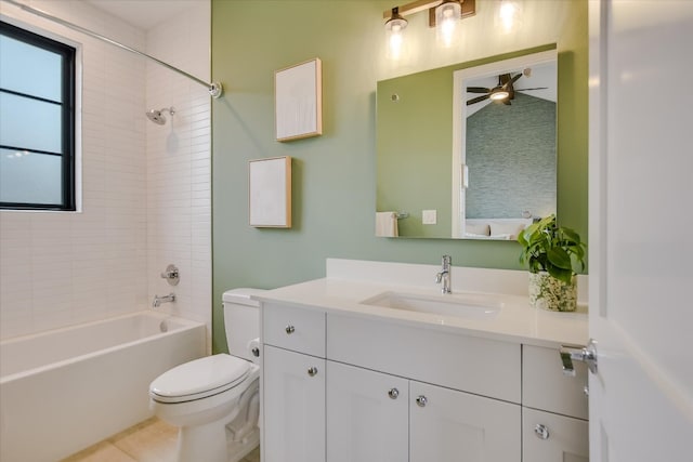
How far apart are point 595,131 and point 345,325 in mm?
862

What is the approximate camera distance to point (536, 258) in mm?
1138

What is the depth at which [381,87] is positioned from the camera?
5.33 ft

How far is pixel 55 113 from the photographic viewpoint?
88.5 inches

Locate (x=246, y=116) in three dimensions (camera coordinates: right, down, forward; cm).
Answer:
(-61, -70, 211)

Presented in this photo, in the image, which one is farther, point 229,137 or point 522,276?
point 229,137

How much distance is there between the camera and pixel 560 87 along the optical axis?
1266 mm

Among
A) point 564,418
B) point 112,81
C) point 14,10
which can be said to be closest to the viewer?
point 564,418

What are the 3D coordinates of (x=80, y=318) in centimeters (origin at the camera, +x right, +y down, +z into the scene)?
(-175, 58, 227)

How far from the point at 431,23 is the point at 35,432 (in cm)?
257

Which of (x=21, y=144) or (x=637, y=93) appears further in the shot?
(x=21, y=144)

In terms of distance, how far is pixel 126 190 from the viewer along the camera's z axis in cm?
251

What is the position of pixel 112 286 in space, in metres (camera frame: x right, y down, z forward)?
(-1.65, 0.39, 2.43)

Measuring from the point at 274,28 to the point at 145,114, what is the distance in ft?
3.98

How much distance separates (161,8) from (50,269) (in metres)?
1.86

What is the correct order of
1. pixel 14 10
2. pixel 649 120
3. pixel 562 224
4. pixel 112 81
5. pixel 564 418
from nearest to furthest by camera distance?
pixel 649 120
pixel 564 418
pixel 562 224
pixel 14 10
pixel 112 81

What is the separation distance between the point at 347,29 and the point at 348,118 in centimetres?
44

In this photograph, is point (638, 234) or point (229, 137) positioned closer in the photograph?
point (638, 234)

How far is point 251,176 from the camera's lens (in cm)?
204

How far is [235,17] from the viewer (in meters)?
2.12

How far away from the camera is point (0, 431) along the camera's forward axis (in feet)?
4.90

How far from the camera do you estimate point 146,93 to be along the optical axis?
2617 mm

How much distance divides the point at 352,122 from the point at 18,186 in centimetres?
207
